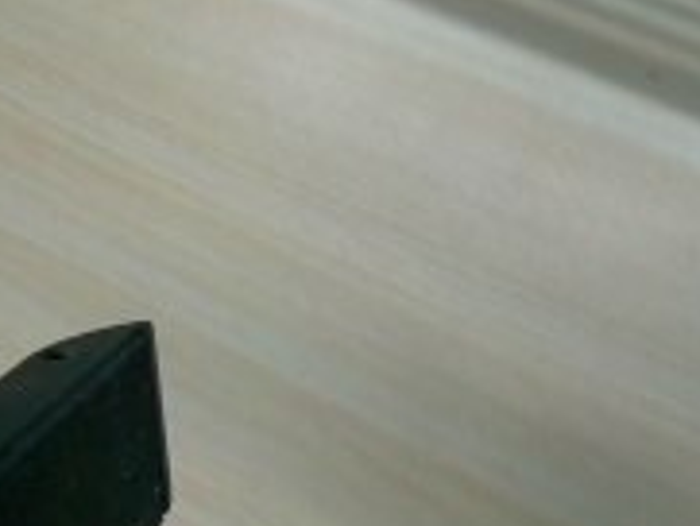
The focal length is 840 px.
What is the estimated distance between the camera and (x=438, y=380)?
17.5 centimetres

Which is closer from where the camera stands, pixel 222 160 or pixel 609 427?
pixel 609 427

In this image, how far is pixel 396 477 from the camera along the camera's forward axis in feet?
0.559

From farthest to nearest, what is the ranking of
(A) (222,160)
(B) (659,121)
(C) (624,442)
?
(A) (222,160) > (B) (659,121) > (C) (624,442)

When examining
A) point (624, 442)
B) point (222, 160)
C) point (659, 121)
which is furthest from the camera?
point (222, 160)

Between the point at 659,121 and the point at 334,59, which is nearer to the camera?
the point at 659,121

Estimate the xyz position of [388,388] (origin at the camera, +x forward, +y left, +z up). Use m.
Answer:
(0.177, -0.009, -0.026)

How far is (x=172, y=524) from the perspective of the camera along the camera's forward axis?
0.179m

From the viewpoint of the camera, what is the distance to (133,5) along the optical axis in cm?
22.8

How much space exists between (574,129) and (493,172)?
0.068 feet

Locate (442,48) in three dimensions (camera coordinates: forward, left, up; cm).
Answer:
(20.1, -2.3, 5.1)

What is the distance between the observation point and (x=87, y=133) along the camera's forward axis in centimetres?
21.8

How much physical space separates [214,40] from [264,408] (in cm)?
9.4

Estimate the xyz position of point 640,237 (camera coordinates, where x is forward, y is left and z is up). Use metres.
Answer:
(0.173, -0.062, 0.005)

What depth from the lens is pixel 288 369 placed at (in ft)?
0.605

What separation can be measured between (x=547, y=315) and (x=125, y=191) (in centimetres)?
10.4

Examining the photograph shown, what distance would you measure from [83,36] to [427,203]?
0.339 feet

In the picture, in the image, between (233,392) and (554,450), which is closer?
(554,450)

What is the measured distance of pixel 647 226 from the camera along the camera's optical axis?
0.570 feet

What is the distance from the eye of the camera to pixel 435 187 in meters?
0.190

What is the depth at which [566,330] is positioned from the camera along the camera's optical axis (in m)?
0.171

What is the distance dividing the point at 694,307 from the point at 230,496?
0.342 ft

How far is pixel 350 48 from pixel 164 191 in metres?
0.056
